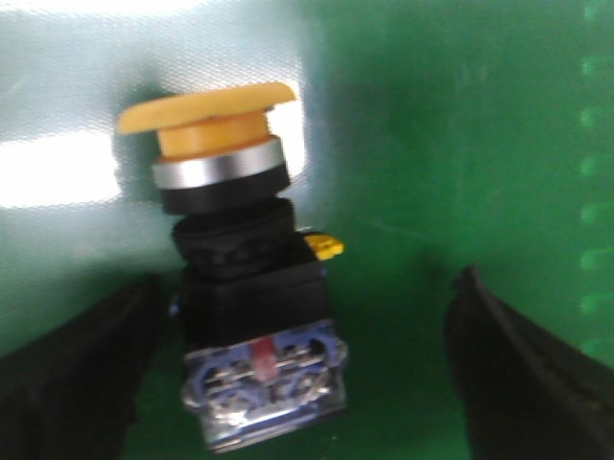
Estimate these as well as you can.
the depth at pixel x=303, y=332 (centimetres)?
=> That's 10.8 centimetres.
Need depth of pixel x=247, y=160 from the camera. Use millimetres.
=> About 102 millimetres from the camera.
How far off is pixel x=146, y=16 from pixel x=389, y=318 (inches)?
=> It's about 4.2 inches.
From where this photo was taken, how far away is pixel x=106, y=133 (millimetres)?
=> I'd say 121 millimetres.
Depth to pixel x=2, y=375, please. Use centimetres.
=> 7.1 centimetres from the camera.
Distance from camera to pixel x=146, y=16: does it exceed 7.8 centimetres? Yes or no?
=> Yes.
